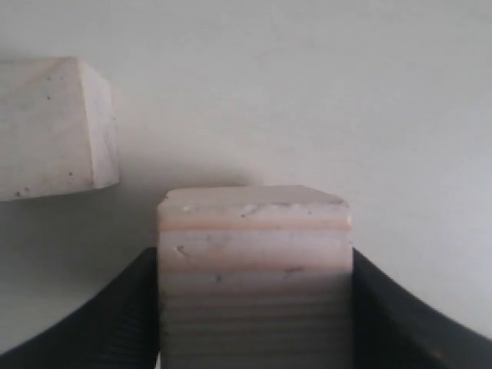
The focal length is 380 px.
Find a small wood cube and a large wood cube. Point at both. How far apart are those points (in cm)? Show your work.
Small wood cube: pixel (58, 150), depth ~ 11.0 cm
Large wood cube: pixel (255, 259), depth ~ 9.4 cm
Offset in the image plane ~ 6.3 cm
Depth offset = 11.0 - 9.4 = 1.6 cm
Straight-line distance = sqrt(offset in the image plane**2 + depth offset**2) = sqrt(6.3**2 + 1.6**2) = 6.5 cm
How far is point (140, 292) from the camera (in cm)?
9.3
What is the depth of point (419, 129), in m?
0.16
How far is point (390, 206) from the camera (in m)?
0.16
